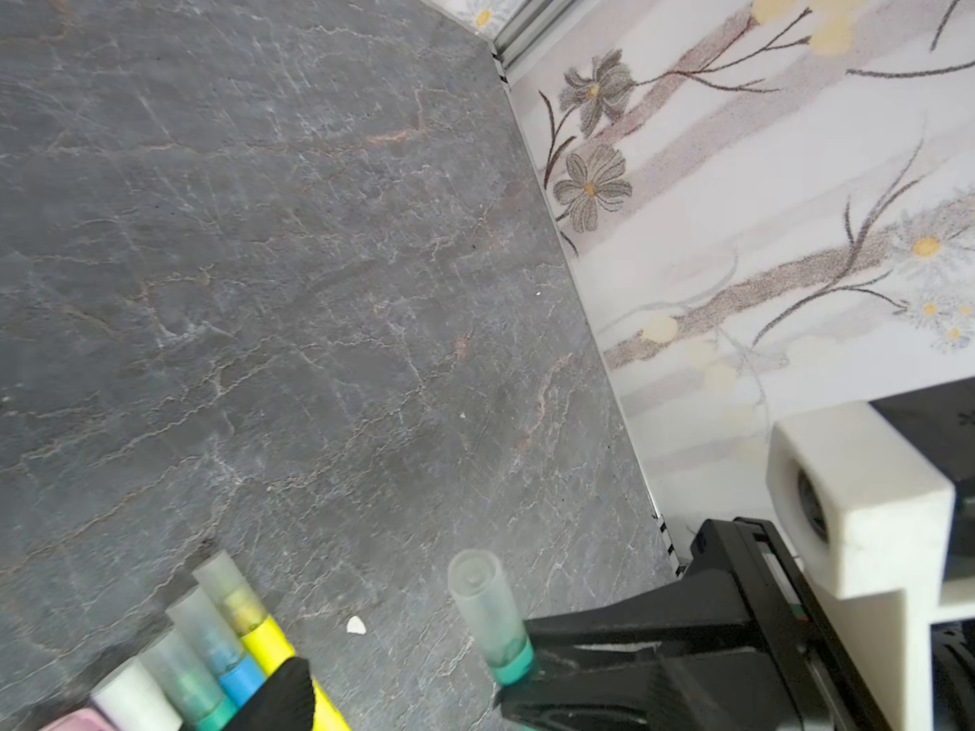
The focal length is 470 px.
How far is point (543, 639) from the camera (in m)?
0.15
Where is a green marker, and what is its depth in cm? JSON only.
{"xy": [479, 586], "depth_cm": 12.6}
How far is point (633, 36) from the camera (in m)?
0.57
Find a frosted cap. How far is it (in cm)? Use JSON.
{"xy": [183, 676], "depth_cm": 19.1}
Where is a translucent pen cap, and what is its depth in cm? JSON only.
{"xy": [220, 578], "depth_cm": 20.9}
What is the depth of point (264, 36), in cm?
32.0
